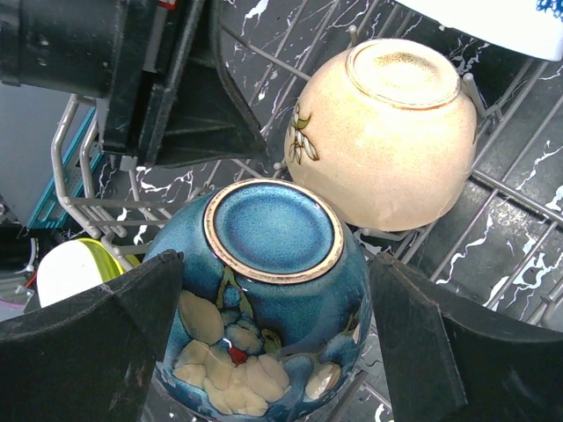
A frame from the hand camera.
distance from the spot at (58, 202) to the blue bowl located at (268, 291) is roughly 40.1 centimeters
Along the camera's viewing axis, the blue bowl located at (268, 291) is 14.3 centimeters out.
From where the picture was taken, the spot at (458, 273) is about 28.6 centimeters away.
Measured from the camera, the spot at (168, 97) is 17.3 centimeters away.
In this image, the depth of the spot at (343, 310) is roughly 15.3 centimeters.
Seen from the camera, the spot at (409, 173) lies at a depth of 18.5 centimeters.
